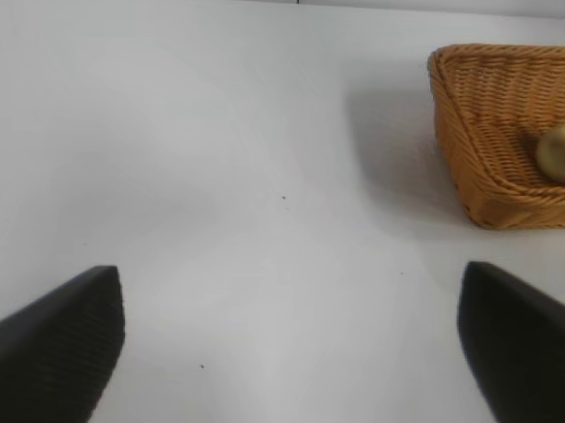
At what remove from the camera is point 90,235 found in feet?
1.363

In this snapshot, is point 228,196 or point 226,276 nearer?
point 226,276

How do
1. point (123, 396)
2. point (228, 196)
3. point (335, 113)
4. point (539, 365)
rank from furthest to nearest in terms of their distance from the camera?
point (335, 113) > point (228, 196) > point (123, 396) > point (539, 365)

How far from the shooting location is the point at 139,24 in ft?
2.013

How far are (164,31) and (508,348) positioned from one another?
594 millimetres

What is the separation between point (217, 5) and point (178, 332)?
459 mm

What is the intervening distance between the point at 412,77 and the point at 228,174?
26.4 centimetres

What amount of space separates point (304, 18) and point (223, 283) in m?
0.407

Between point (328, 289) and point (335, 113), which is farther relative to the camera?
point (335, 113)

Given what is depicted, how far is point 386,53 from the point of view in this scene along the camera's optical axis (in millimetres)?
612

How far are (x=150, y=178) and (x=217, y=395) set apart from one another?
0.687 feet

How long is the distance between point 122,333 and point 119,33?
55.3 cm

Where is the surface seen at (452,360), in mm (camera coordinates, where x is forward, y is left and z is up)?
(364, -123, -107)

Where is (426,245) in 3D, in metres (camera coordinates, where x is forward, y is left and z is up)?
(0.430, -0.124, -0.030)

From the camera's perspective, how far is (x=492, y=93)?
51.6 cm

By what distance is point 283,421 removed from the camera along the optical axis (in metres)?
0.330

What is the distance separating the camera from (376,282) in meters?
0.402

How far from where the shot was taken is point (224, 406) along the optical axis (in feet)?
1.097

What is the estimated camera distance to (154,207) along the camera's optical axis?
1.439 feet

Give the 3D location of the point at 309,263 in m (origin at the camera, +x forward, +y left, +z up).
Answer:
(0.410, -0.022, -0.042)

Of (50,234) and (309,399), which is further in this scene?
(50,234)

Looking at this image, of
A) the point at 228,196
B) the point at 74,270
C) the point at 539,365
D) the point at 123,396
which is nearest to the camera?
the point at 539,365

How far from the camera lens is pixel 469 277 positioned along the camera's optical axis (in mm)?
118
